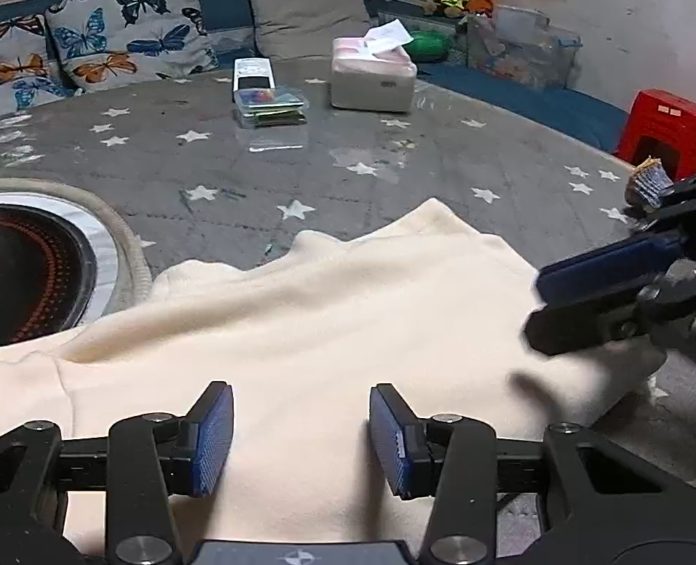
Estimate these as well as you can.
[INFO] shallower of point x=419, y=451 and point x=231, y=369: point x=419, y=451
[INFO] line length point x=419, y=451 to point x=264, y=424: 7 centimeters
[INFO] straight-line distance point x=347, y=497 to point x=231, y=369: 8 centimeters
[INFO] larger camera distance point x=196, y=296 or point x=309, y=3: point x=309, y=3
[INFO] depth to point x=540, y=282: 21 centimeters
